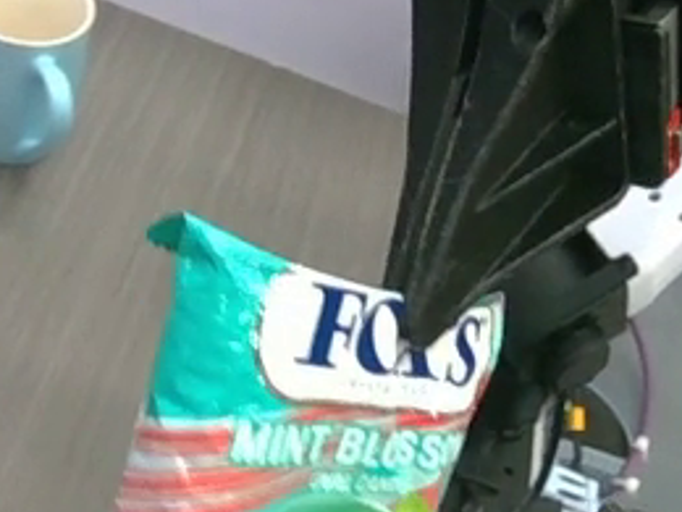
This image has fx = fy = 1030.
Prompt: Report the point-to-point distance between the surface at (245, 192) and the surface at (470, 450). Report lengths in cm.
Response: 23.3

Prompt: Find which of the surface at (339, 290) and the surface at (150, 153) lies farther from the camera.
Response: surface at (150, 153)

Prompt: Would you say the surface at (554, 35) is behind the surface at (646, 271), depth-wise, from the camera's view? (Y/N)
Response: N

